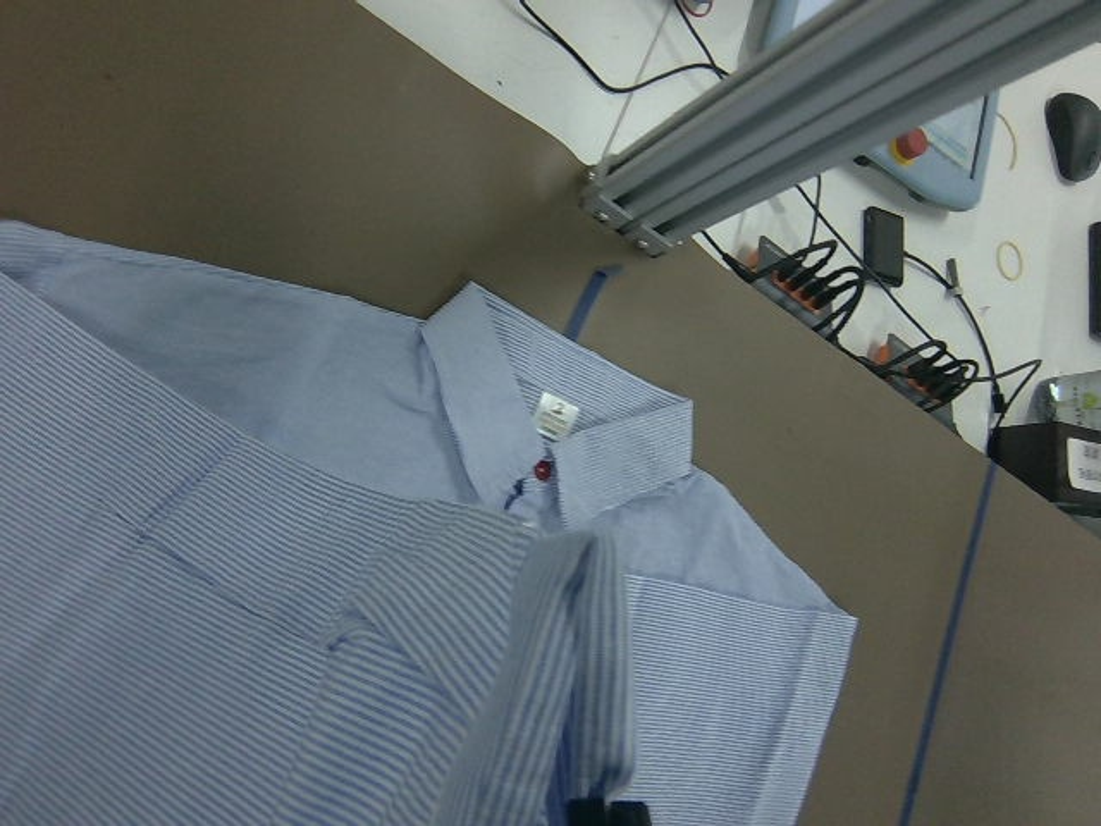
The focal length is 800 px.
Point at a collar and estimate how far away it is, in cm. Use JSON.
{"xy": [628, 446], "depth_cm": 49.2}
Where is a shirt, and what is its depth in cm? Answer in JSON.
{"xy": [406, 405], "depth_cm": 43.7}
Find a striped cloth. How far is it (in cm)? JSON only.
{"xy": [246, 637], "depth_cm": 38.3}
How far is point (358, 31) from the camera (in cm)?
44.7
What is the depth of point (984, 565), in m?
0.654
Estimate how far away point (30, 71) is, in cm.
36.8
